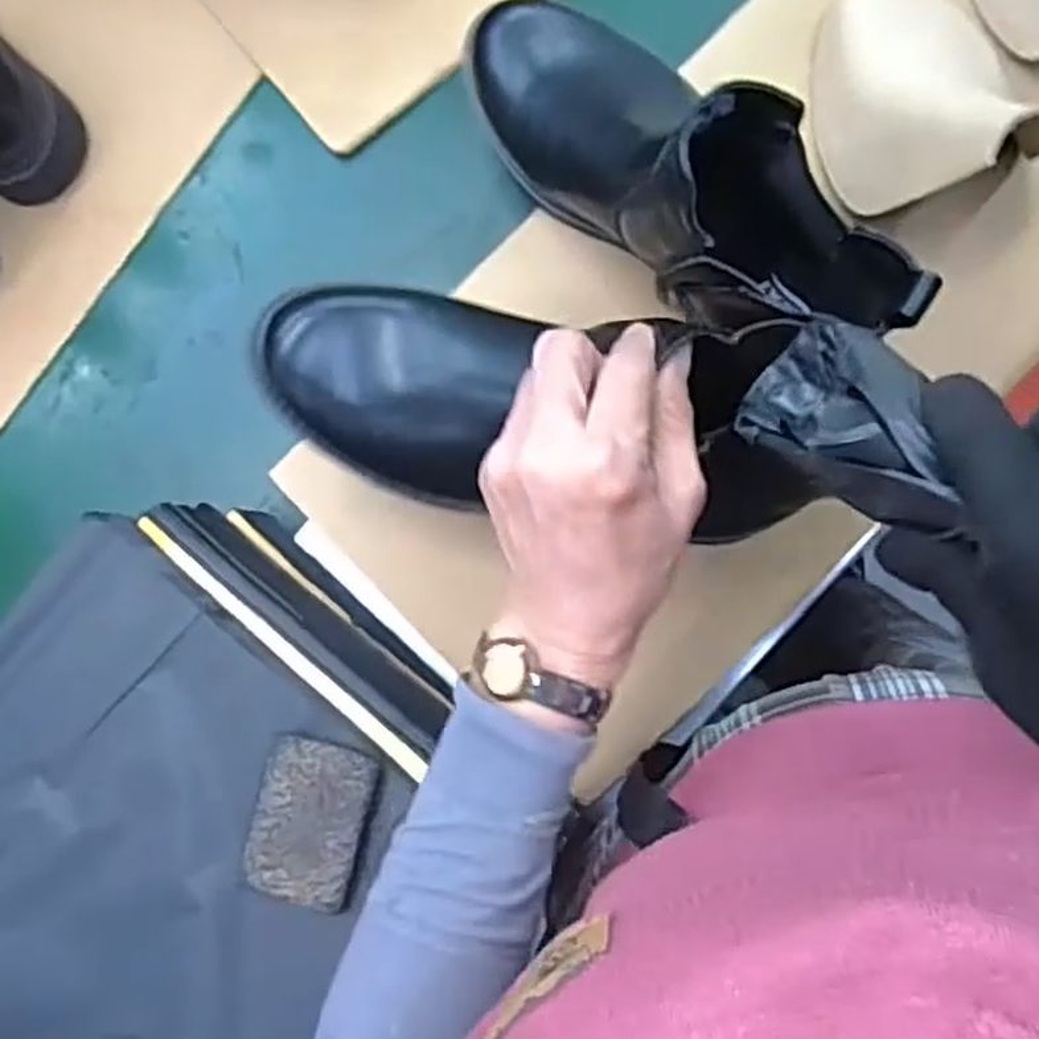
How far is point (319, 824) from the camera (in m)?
0.425
